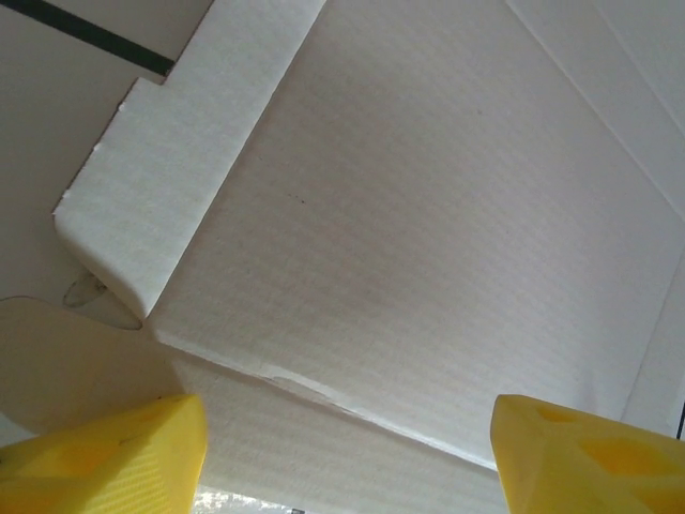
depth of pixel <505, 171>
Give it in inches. Approximately 5.4 in.
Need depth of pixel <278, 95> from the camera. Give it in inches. Roughly 3.9 in from the viewpoint.
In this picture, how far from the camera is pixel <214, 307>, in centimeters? The camera is 9.8 cm from pixel <214, 307>.
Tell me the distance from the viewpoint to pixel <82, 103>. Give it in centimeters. The camera is 8.2 cm from pixel <82, 103>.
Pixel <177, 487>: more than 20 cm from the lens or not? No.
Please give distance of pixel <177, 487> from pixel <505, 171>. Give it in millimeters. roughly 125 mm
